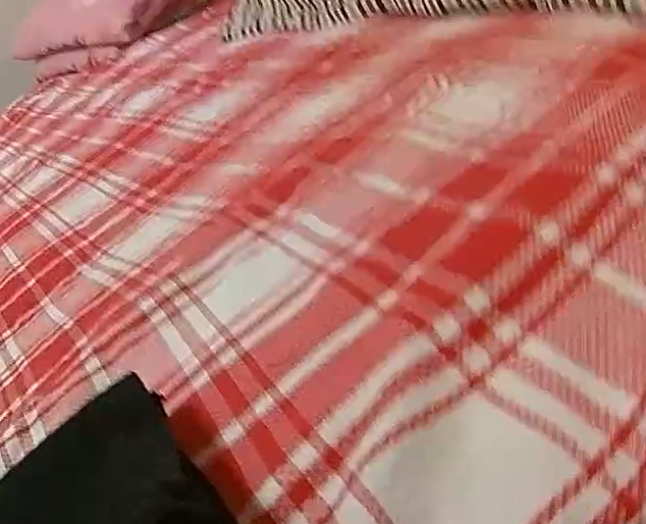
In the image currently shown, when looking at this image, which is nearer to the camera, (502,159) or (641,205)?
(641,205)

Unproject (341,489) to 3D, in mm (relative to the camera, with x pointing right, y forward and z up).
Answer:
(7, 153, -59)

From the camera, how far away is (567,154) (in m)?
0.240

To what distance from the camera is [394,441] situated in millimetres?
160

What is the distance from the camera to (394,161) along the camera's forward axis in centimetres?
31.5

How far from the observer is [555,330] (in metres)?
0.170

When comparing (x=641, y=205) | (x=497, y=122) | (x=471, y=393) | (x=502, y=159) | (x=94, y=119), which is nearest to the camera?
(x=471, y=393)

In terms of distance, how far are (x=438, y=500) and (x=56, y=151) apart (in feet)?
2.397

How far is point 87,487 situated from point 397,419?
0.098 m

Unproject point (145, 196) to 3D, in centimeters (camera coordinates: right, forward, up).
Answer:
(-14.6, 49.2, 5.7)

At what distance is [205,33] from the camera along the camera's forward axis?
88.2 cm

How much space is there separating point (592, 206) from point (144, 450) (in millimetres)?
178

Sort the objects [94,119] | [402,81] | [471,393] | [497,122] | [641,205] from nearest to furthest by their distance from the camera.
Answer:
1. [471,393]
2. [641,205]
3. [497,122]
4. [402,81]
5. [94,119]

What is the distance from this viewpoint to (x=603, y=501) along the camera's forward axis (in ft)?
0.406

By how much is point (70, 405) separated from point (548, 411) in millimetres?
213

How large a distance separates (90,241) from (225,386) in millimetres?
297

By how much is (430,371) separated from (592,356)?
50mm

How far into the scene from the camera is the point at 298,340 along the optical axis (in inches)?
8.75

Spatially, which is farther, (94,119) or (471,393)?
(94,119)

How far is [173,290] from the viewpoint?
1.019 feet

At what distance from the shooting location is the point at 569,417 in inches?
5.69

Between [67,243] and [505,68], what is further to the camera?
[67,243]

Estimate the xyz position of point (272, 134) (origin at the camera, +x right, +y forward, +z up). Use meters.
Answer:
(-0.035, 0.465, 0.099)
